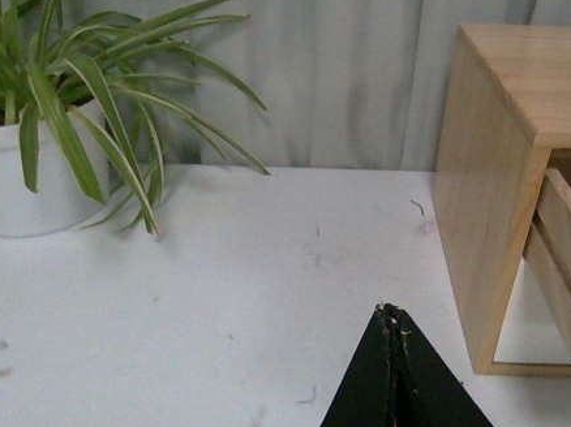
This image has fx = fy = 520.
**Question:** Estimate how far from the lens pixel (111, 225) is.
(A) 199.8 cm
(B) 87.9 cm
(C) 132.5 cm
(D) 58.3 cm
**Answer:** D

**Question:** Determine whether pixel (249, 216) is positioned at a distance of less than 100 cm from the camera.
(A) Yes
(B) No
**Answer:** A

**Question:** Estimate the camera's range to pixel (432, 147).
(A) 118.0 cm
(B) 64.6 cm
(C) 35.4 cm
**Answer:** B

